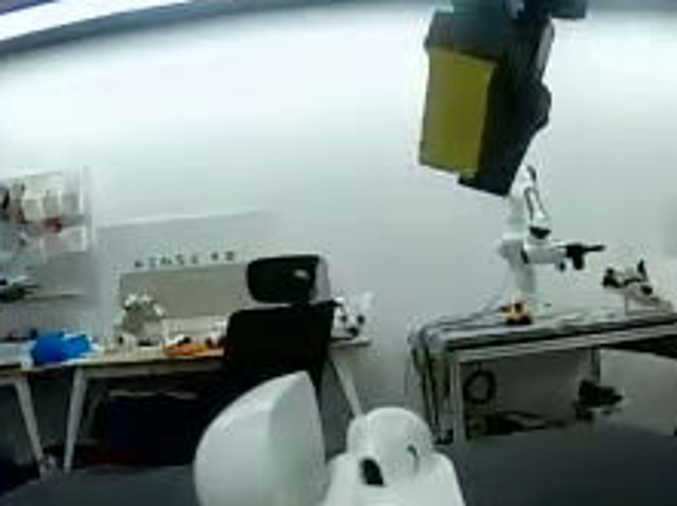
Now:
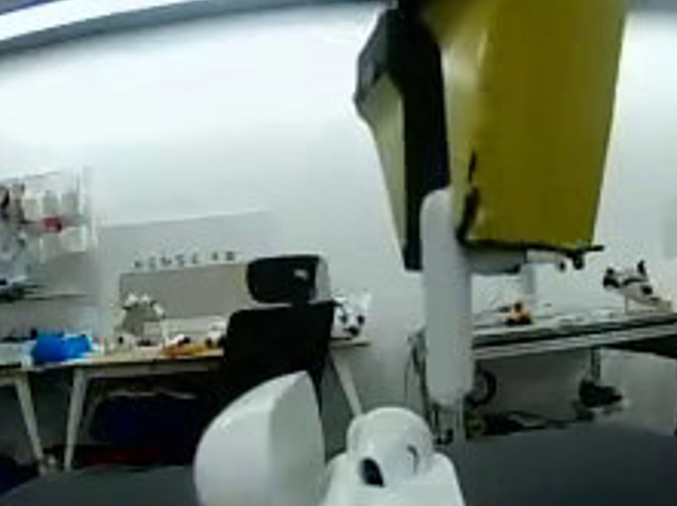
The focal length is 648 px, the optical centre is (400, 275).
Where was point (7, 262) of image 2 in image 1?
[7, 262]
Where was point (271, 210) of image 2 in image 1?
[271, 210]
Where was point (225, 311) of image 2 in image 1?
[225, 311]
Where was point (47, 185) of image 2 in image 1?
[47, 185]
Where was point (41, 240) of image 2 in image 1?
[41, 240]
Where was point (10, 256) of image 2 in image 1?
[10, 255]
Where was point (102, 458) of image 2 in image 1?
[102, 458]
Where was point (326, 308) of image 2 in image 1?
[326, 308]
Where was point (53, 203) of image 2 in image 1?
[53, 203]
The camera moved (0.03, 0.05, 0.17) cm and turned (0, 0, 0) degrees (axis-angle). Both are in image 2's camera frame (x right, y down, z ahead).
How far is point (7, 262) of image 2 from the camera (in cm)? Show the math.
In image 1: (7, 262)
Lens distortion: too large to triangulate
Depth: about 302.1 cm
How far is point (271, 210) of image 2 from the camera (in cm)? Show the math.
In image 1: (271, 210)
Lens distortion: small
Corrected for the turn = (271, 210) rotated by (0, 0, 0) degrees = (271, 210)
Parallax in x = 271 - 271 = 0 px, too small to triangulate
Depth: about 312.0 cm
